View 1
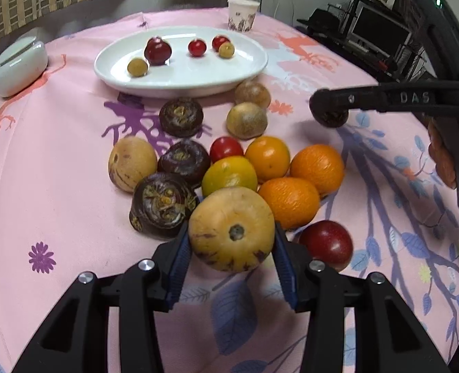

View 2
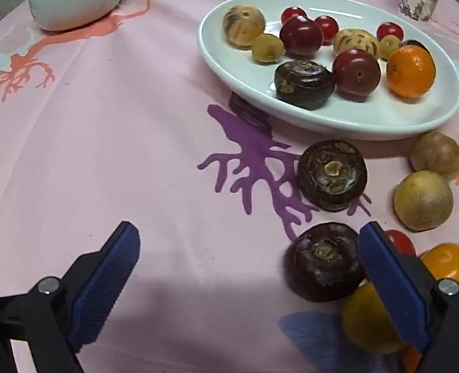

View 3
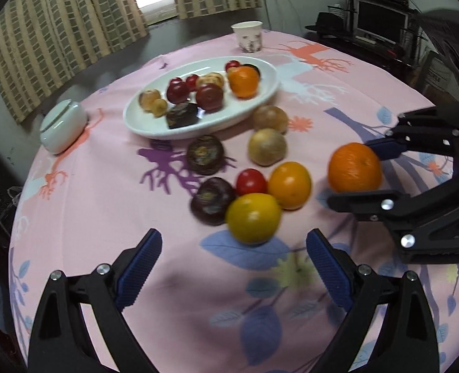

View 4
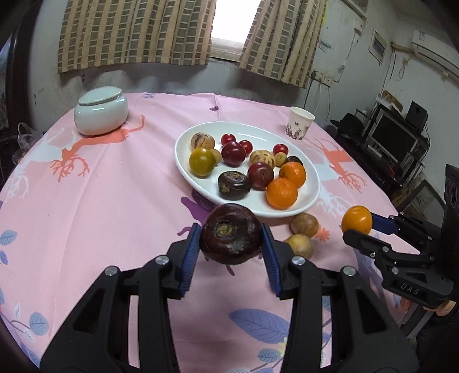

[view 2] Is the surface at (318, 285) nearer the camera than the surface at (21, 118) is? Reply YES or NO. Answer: YES
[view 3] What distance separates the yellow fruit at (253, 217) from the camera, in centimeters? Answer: The depth is 12.8 cm.
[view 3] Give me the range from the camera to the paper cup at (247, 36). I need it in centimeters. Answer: Somewhere near 33.7 cm.
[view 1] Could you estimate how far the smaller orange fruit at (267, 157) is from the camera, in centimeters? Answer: 15.6 cm or so.
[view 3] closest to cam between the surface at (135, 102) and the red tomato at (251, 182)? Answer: That would be the red tomato at (251, 182).
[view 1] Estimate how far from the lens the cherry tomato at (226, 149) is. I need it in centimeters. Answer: That's 16.5 cm.
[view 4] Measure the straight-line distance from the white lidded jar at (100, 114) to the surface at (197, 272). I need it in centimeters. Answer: 34.1 cm or so.
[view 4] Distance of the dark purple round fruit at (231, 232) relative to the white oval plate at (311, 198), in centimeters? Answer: About 18.8 cm apart.
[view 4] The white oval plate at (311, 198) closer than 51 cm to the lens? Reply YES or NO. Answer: YES
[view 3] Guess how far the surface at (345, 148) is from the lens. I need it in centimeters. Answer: It's about 11.9 cm away.
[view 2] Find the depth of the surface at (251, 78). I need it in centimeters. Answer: Estimated at 23.7 cm.
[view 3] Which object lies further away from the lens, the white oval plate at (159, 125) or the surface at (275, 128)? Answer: I'd go with the white oval plate at (159, 125).
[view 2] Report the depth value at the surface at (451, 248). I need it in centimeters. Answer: 12.4 cm from the camera.
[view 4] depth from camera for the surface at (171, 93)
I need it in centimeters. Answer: Approximately 89.8 cm.
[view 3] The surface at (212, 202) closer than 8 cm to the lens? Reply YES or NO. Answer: NO
